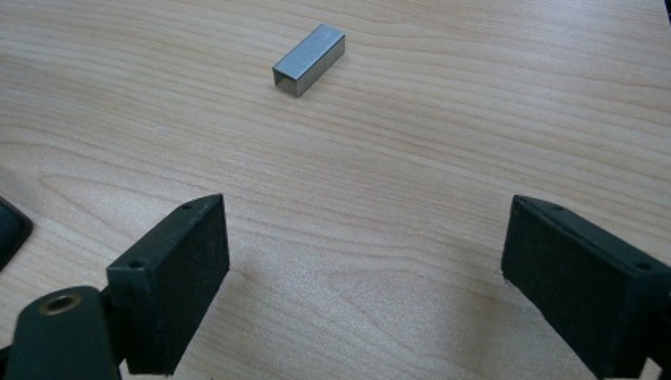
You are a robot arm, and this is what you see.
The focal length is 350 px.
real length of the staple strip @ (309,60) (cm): 3.7
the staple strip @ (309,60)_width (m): 0.015
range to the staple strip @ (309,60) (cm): 14.0
